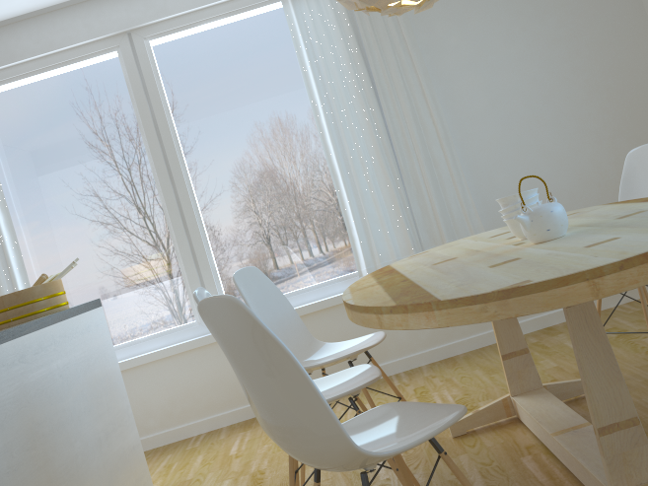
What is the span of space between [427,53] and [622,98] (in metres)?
1.21

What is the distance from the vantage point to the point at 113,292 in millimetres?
5364

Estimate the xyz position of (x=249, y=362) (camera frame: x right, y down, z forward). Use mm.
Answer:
(-166, 262, 1963)

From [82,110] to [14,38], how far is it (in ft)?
1.95

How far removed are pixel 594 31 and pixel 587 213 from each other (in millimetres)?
2345

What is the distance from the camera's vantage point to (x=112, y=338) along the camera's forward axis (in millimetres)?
5370

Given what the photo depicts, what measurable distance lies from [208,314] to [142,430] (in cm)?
349

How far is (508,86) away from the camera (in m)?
5.24

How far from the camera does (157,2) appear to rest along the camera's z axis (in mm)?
5226

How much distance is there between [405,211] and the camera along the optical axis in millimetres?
5134

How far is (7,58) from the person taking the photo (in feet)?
17.2

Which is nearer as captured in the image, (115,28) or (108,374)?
(108,374)

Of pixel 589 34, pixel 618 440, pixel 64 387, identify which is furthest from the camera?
pixel 589 34

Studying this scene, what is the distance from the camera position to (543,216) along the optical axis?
2.68 m

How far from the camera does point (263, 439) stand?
4.64 metres

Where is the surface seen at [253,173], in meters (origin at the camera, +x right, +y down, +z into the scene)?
(-0.43, -0.43, 5.34)

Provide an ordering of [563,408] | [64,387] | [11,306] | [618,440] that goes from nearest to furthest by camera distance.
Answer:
[618,440], [563,408], [64,387], [11,306]

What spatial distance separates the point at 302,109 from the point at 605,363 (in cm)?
333

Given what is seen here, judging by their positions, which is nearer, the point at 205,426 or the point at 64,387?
the point at 64,387

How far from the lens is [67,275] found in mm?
5363

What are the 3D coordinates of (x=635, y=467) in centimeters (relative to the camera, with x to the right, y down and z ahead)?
(81, 58, 233)

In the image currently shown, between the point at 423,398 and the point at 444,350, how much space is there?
0.87 metres

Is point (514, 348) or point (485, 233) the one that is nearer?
point (514, 348)
